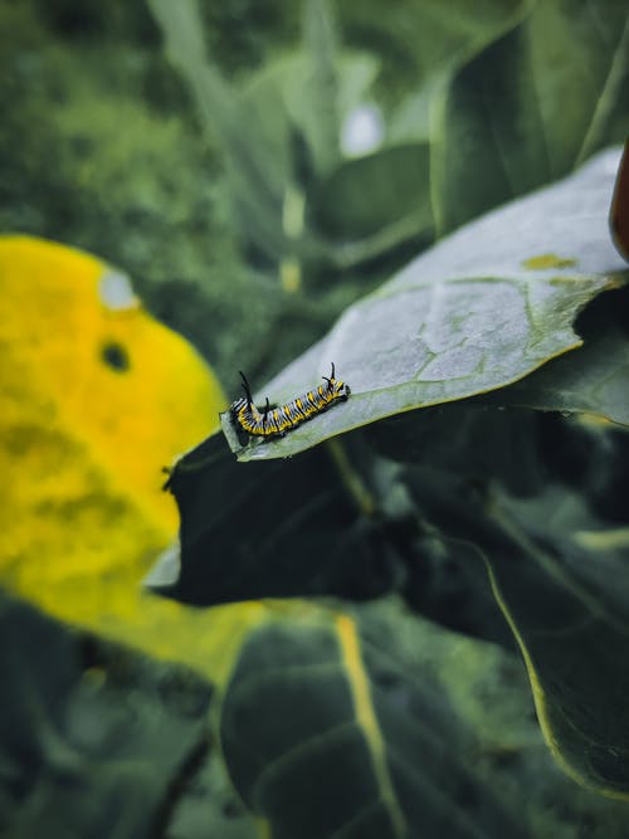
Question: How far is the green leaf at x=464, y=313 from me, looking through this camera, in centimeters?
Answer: 17.2

